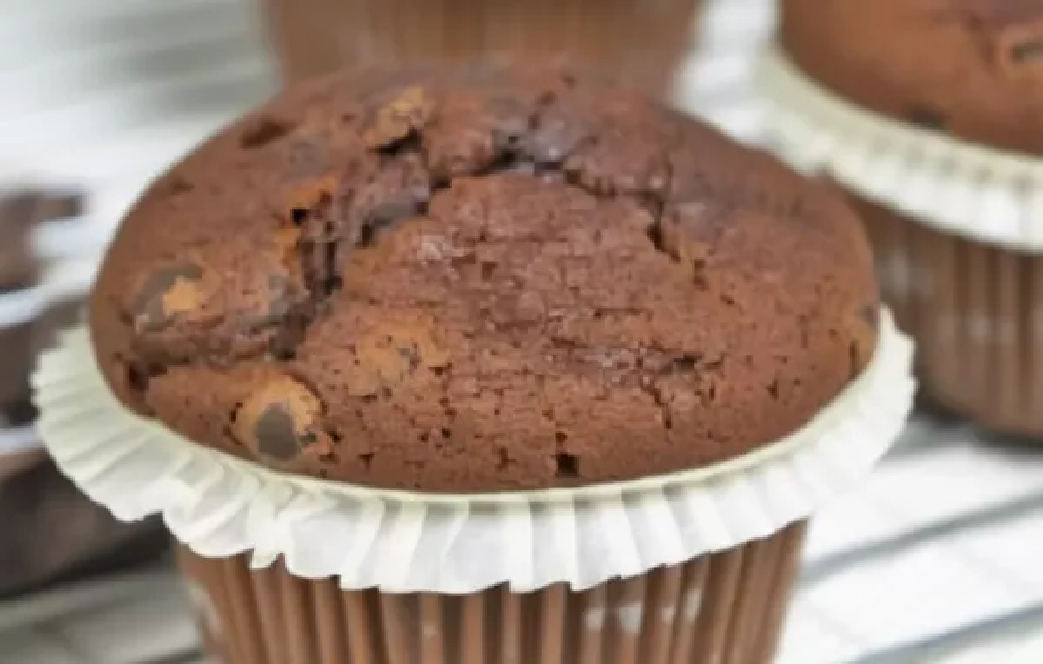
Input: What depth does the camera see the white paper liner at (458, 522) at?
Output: 22.2 cm, roughly.
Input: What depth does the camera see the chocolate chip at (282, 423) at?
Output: 22.2 cm, roughly.
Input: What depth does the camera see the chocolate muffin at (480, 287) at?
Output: 22.6 cm, roughly.
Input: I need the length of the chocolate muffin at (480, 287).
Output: close to 6.9 cm
